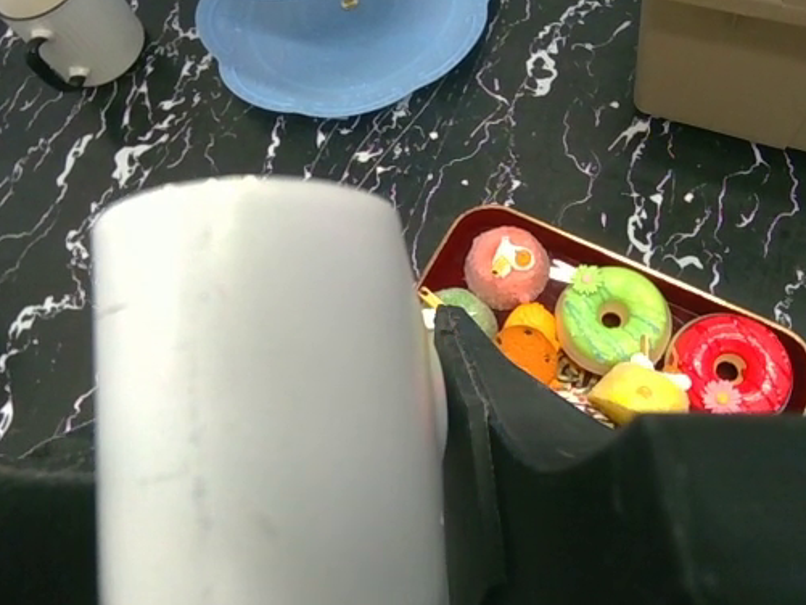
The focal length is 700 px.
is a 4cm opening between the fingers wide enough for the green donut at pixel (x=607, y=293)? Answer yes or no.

no

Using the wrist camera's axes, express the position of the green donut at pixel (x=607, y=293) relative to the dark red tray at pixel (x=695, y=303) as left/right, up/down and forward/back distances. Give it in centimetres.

left: 5.7; up: 0.6; back: 0.4

